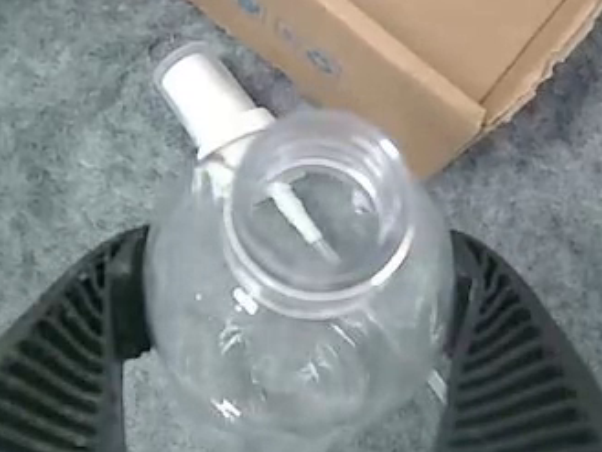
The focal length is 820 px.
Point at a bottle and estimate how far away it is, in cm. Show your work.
Pixel: (299, 260)
Endpoints: (145, 262), (451, 287)
Size in the image = sqrt((451 - 145)^2 + (287 - 262)^2) = 307 px
True size: about 4.3 cm
Depth = focal length * true size / size in the image = 820 * 4.3 / 307 = 11.5 cm
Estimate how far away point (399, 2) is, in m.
0.233
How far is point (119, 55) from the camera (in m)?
0.222
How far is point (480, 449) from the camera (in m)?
0.087
